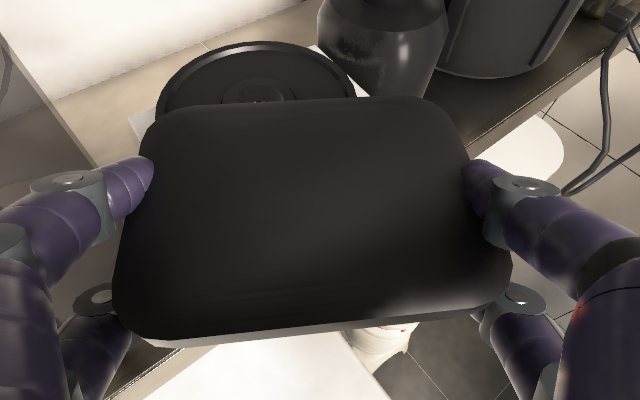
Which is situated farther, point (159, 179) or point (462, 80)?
point (462, 80)

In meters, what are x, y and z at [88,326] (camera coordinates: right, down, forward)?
(-0.073, 0.040, 0.116)

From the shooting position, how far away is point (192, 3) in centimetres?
40.0

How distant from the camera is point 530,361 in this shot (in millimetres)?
110

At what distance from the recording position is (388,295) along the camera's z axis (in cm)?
11.4

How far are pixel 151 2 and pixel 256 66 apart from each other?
0.17m

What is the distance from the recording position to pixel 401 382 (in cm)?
166.9

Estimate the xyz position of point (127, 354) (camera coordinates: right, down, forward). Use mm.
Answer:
(-129, 104, 248)

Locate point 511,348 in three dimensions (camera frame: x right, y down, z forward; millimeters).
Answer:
(62, 48, 119)

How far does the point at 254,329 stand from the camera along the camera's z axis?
0.11 metres

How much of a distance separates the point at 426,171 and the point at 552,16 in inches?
12.48

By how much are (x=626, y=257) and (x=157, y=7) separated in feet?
1.43

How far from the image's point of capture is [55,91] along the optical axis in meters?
0.37

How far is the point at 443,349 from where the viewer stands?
1.75 m

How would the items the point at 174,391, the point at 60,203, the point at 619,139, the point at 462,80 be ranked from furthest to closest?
the point at 619,139, the point at 174,391, the point at 462,80, the point at 60,203

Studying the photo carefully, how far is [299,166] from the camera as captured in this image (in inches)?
5.45

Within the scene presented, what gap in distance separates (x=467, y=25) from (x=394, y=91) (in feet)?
0.34

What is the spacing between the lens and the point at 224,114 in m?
0.15

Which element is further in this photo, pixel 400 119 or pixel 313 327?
pixel 400 119

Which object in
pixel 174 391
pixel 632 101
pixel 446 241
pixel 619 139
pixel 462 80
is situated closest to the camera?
pixel 446 241

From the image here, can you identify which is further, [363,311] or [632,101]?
[632,101]

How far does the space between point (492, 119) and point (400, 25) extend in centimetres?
14.9

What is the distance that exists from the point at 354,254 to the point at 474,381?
74.33 inches
